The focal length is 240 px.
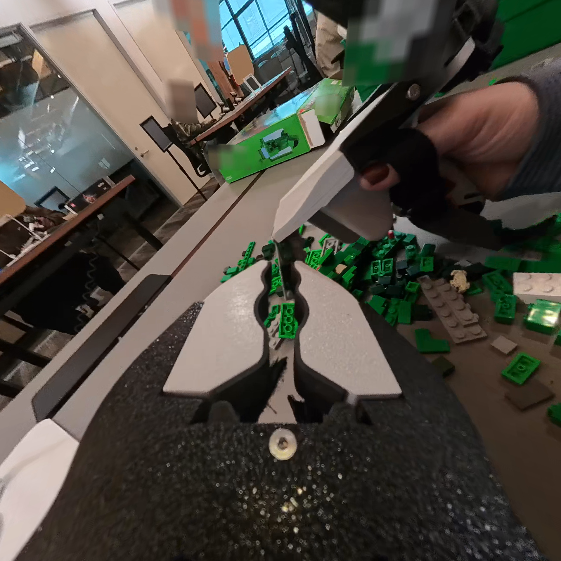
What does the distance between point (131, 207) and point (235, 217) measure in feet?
13.05

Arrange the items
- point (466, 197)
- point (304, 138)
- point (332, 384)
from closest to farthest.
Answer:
point (332, 384) → point (466, 197) → point (304, 138)

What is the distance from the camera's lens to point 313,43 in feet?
5.12

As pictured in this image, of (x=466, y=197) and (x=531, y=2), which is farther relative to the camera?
(x=531, y=2)

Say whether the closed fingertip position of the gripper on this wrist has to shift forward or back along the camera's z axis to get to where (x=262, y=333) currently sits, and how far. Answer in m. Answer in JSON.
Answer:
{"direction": "back", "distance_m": 0.063}

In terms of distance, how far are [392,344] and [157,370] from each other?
7.3 cm

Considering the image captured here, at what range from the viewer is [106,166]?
325.4cm

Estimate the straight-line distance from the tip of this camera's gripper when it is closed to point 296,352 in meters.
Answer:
0.07

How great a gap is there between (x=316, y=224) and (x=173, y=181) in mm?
4458

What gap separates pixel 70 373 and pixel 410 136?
49.4 centimetres

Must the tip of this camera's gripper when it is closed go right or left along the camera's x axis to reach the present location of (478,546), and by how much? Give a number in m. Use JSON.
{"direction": "right", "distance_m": 0.032}

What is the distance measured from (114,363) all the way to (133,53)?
4938mm

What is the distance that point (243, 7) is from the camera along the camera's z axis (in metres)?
4.29

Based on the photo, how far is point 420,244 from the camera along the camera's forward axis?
20.2 cm

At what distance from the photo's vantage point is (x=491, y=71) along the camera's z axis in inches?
13.59

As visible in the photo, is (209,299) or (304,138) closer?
(209,299)

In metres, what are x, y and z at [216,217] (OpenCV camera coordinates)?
(-0.141, -0.137, 0.514)

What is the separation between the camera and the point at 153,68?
3613mm

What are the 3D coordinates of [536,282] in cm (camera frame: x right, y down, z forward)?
(14.4, 0.1, 13.2)

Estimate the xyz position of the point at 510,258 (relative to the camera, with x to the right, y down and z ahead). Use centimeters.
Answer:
(14.6, -1.4, 15.0)

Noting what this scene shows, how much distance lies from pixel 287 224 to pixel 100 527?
121 millimetres

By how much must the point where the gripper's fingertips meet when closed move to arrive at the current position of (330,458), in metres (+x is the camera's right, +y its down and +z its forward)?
(0.010, 0.045, -0.096)

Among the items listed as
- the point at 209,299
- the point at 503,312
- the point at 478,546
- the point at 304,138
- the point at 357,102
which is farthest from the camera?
the point at 357,102

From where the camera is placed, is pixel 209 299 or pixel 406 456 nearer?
pixel 406 456

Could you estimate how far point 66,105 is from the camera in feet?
9.56

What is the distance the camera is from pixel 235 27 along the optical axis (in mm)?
4486

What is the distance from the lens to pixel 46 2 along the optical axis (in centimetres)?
268.4
